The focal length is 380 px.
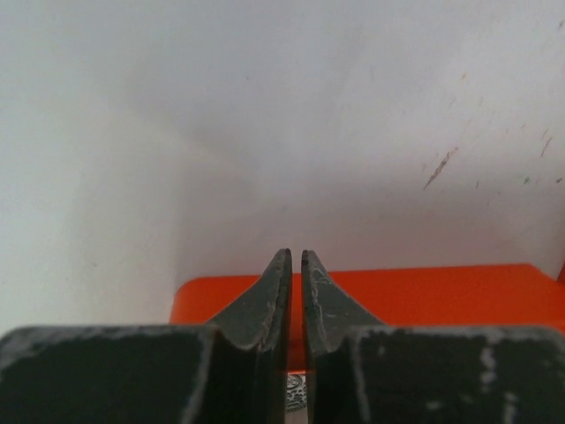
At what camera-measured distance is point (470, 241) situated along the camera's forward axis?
0.19 metres

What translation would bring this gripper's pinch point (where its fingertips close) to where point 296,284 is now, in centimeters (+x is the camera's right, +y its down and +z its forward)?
(0.1, 1.4, 2.1)

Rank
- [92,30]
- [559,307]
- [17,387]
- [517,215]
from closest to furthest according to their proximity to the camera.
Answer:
[17,387], [92,30], [559,307], [517,215]

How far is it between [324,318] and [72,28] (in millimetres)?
133

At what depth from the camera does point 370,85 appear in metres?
0.16

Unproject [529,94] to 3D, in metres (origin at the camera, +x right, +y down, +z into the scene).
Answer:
(0.112, -0.053, 0.166)

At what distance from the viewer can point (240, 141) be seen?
158 millimetres

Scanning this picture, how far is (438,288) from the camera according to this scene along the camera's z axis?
175 millimetres

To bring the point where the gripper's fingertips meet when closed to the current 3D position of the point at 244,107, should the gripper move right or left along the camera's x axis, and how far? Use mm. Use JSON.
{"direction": "left", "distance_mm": 21}

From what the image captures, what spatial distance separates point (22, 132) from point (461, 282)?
0.20 m

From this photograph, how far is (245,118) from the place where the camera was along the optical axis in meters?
0.15

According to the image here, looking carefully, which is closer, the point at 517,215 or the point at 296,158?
the point at 296,158

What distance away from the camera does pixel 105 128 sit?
0.493ft

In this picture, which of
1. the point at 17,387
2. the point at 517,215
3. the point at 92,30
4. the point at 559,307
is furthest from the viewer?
the point at 517,215

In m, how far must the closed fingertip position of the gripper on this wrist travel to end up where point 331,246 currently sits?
0.04

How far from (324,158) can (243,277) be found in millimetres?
67

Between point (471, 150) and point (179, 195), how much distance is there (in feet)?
0.44

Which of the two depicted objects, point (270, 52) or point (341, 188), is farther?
point (341, 188)

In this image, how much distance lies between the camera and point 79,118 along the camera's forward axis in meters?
0.15

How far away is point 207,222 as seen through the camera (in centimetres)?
16.9

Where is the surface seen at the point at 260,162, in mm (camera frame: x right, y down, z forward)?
(-9, -21, 162)

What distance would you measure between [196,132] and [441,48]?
107 millimetres

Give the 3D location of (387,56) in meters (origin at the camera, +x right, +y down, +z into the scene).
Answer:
(0.043, -0.063, 0.153)

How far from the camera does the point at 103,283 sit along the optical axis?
6.83 inches

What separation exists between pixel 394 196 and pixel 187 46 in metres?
0.11

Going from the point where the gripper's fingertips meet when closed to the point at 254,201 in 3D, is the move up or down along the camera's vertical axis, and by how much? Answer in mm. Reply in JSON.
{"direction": "up", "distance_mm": 23}

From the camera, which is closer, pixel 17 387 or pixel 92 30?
pixel 17 387
